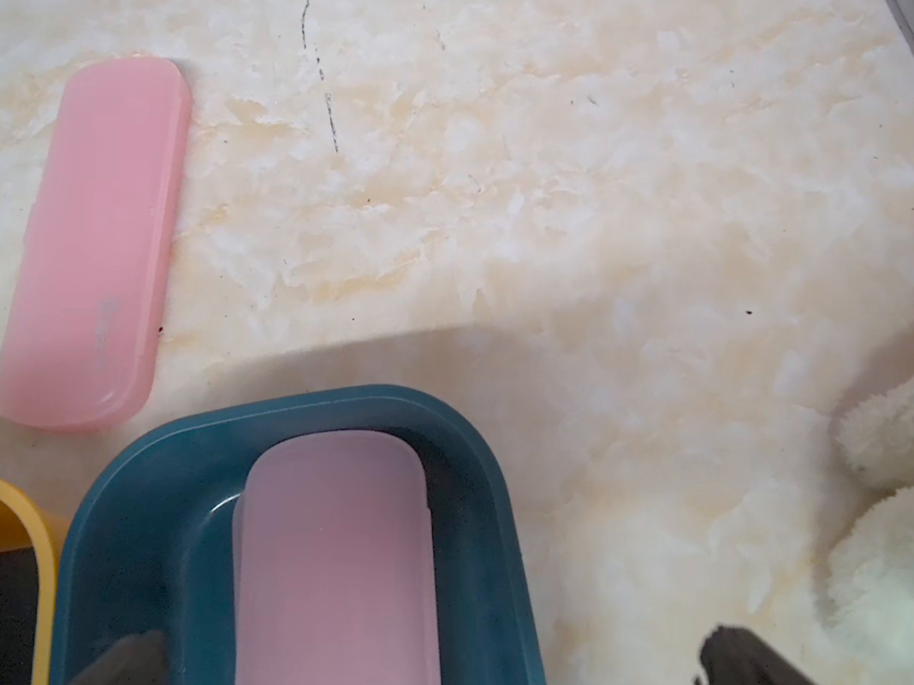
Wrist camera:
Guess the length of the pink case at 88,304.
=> 22.8 cm.
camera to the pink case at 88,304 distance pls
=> 31.0 cm.
